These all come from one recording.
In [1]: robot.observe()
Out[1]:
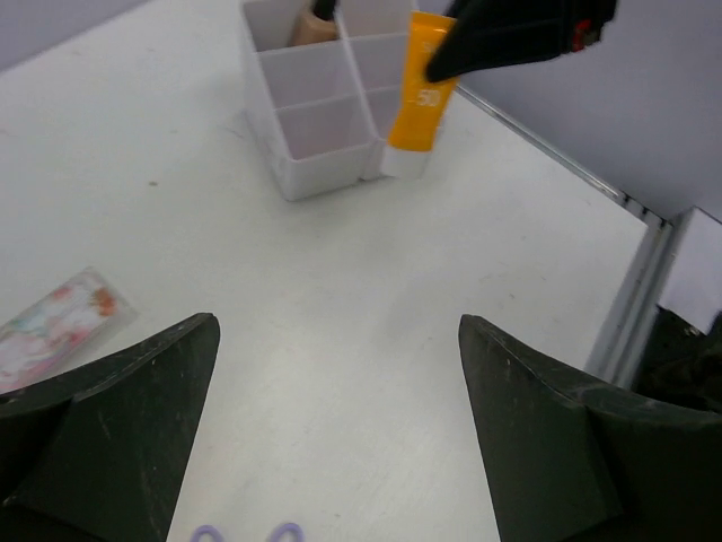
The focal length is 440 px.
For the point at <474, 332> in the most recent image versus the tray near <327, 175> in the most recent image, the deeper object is the tray near <327, 175> in the most recent image.
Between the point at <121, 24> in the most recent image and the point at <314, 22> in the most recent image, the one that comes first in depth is the point at <314, 22> in the most recent image.
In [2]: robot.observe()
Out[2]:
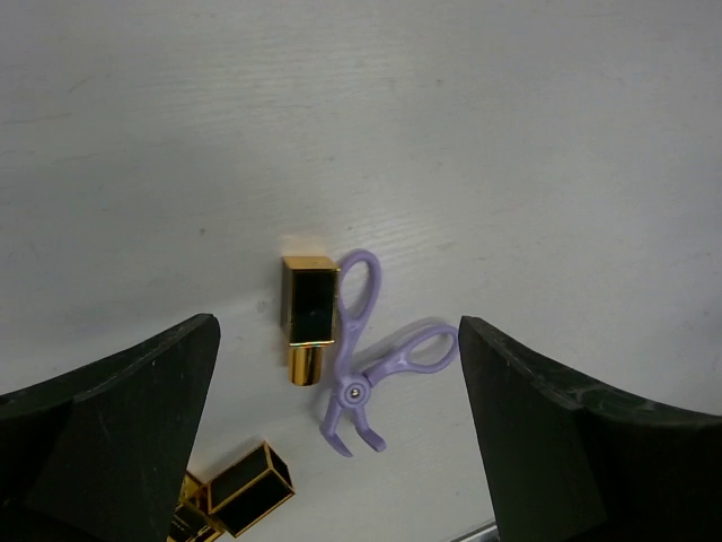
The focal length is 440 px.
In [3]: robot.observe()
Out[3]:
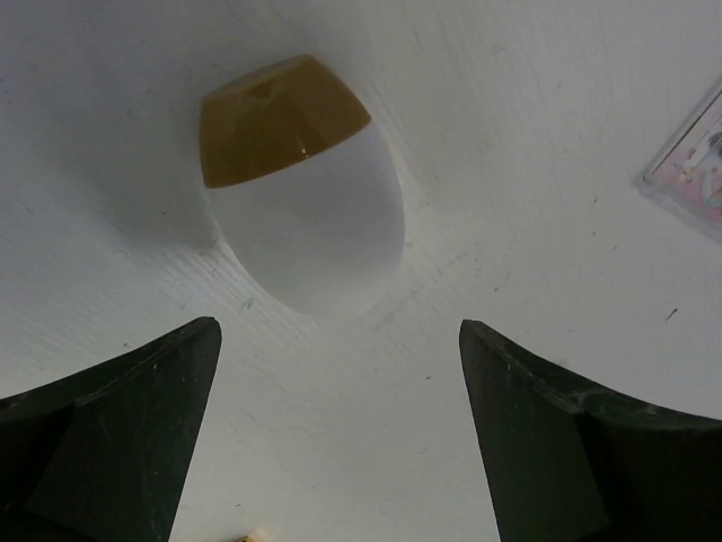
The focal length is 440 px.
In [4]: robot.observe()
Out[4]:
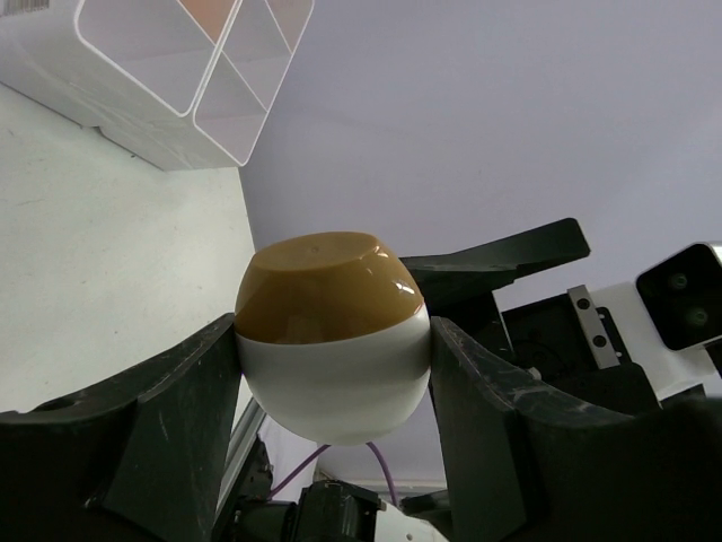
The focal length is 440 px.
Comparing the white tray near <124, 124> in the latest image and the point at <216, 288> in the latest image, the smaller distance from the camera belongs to the white tray near <124, 124> in the latest image.
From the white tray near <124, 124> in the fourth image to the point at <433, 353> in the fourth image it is ten inches.
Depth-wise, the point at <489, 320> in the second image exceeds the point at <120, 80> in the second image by four inches.
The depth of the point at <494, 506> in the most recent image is three inches.
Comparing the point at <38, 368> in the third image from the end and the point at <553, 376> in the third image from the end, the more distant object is the point at <38, 368> in the third image from the end.
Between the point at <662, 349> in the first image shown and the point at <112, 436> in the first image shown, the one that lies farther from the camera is the point at <662, 349> in the first image shown.
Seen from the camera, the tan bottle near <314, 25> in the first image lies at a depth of seventeen inches.
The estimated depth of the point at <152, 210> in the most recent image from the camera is fourteen inches.
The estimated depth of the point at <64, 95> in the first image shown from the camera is nineteen inches.
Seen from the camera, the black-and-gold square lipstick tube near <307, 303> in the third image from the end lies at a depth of eight inches.
